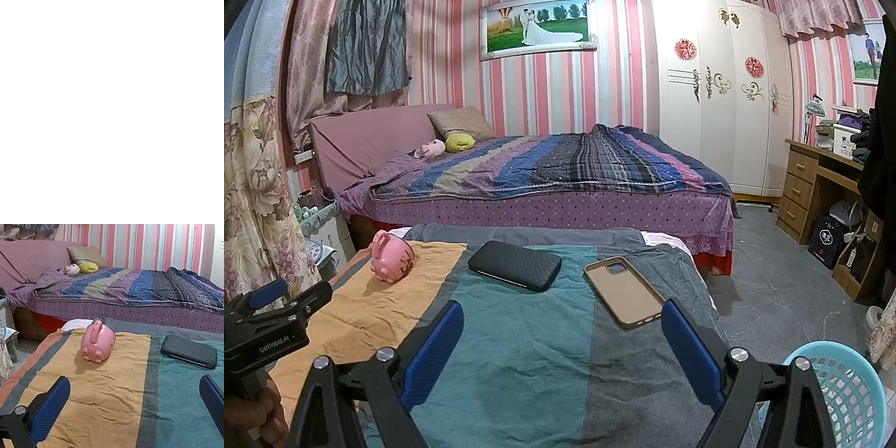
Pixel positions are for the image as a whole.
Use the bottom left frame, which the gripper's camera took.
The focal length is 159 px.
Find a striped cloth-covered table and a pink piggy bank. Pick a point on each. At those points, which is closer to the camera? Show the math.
Striped cloth-covered table: pixel (95, 413), depth ~ 23.1 cm
Pink piggy bank: pixel (97, 344), depth ~ 33.2 cm
Comparison: 23.1 < 33.2
Answer: striped cloth-covered table
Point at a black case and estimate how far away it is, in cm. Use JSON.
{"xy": [189, 351], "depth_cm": 38.9}
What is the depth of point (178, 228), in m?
2.23
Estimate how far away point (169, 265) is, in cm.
257.3
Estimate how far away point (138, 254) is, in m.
2.57
